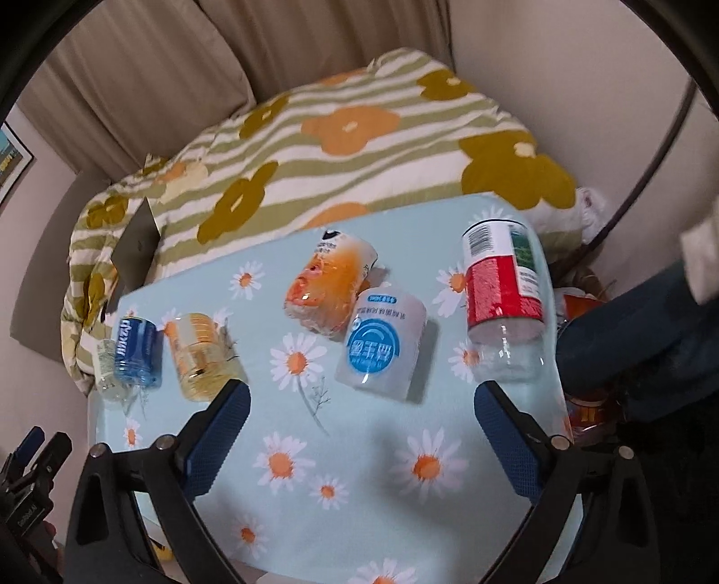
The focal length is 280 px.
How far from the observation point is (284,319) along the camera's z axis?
28.7 cm

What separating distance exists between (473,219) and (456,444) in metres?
0.230

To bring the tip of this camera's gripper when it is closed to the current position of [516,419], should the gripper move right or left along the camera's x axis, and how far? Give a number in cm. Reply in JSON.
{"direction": "right", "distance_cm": 5.3}

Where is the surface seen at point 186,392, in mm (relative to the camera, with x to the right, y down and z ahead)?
(-177, 88, 230)

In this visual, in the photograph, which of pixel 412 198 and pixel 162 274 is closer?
pixel 412 198

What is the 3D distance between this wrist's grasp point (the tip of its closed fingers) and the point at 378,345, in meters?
0.061

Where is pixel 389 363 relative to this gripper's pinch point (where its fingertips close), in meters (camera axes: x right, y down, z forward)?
(0.019, 0.003, 0.054)

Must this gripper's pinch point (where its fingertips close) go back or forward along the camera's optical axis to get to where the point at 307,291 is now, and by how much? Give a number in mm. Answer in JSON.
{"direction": "forward", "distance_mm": 94}

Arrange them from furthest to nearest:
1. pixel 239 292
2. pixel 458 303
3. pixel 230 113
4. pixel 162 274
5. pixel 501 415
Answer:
pixel 230 113 > pixel 162 274 > pixel 239 292 > pixel 458 303 > pixel 501 415

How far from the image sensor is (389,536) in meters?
0.177

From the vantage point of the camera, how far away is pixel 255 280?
31.9 cm

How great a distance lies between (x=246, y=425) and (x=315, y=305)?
0.151 metres

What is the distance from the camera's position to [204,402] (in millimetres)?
273

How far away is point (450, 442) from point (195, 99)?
160.2 centimetres

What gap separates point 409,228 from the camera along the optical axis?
0.965ft

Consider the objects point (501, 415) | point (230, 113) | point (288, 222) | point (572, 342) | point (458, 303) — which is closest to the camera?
point (501, 415)

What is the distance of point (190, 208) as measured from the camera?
0.786m

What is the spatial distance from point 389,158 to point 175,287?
529 millimetres

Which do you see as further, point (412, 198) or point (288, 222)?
point (288, 222)

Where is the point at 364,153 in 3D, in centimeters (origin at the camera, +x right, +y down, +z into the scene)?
(1.1, -40.3, 65.1)

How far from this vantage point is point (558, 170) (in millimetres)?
357

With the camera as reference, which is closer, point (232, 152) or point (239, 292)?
point (239, 292)

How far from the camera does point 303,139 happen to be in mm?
686

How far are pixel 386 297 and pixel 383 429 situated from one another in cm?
11.4

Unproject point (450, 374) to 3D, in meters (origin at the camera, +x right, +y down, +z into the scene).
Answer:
(0.078, 0.059, 0.225)

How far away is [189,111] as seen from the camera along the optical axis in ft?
3.100

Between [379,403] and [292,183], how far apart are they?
57.8cm
